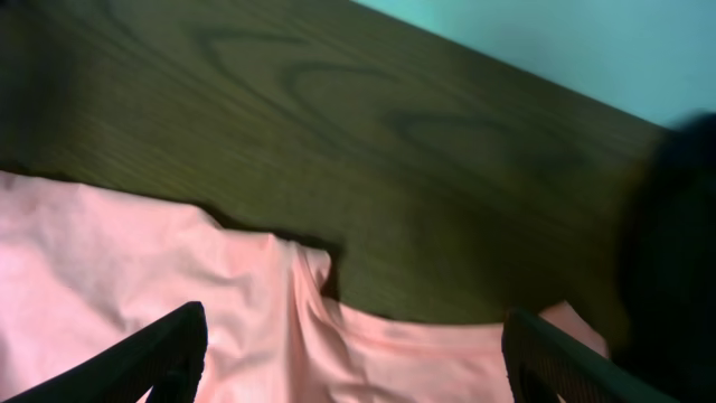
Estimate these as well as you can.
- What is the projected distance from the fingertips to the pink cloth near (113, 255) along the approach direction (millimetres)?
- 159 mm
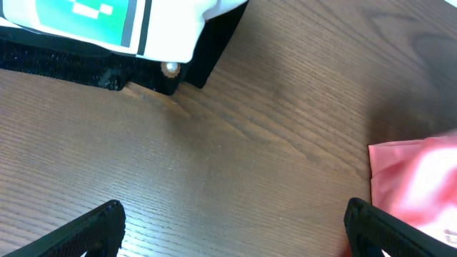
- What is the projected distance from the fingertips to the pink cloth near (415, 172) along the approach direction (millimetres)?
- 171 mm
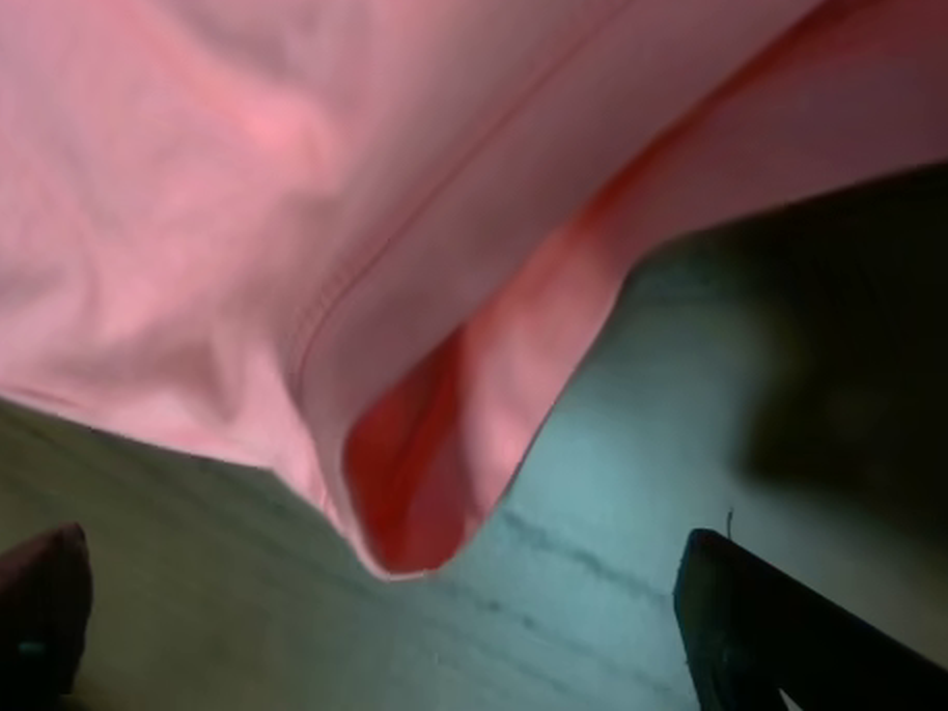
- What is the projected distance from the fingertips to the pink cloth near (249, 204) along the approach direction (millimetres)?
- 67 mm
